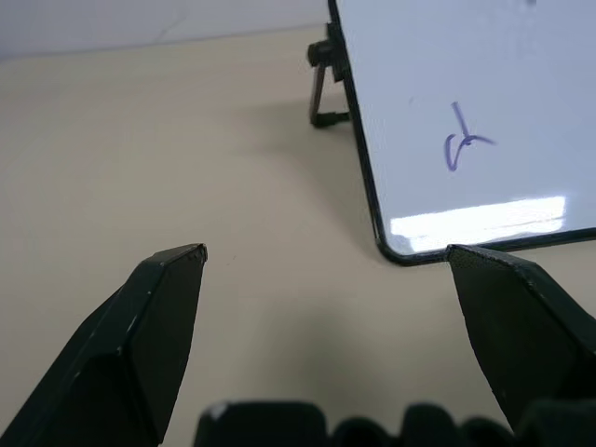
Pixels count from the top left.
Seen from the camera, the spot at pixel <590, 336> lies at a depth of 0.060 m.
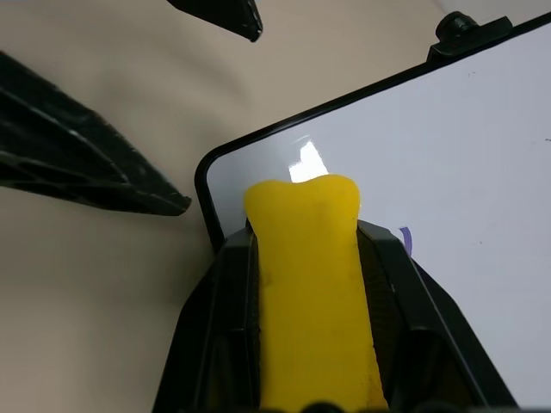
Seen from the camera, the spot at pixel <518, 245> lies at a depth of 0.104 m.
